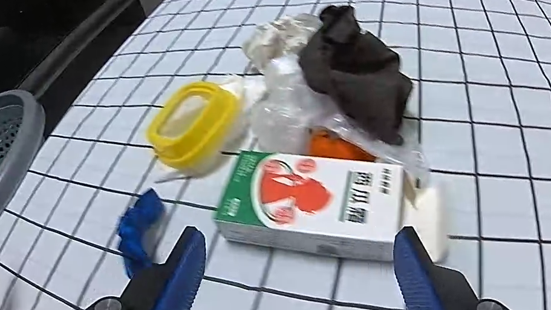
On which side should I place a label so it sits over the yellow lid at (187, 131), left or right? left
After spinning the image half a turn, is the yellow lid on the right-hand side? yes
